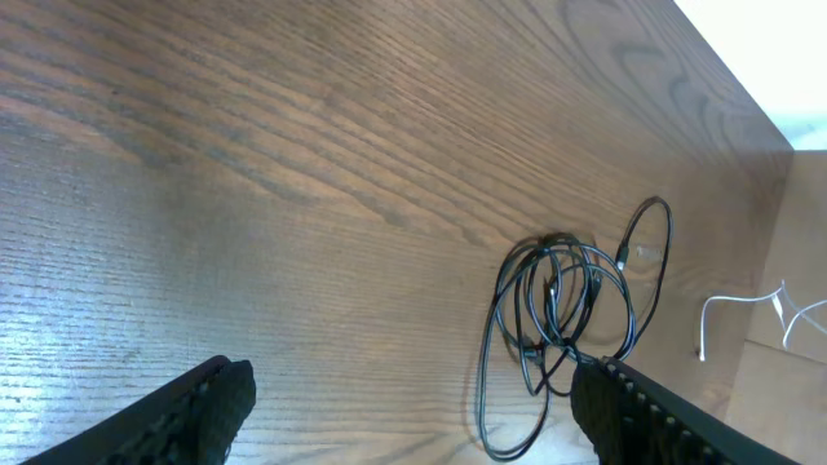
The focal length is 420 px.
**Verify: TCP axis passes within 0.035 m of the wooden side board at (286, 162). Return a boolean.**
False

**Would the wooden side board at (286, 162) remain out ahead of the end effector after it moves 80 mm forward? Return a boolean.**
True

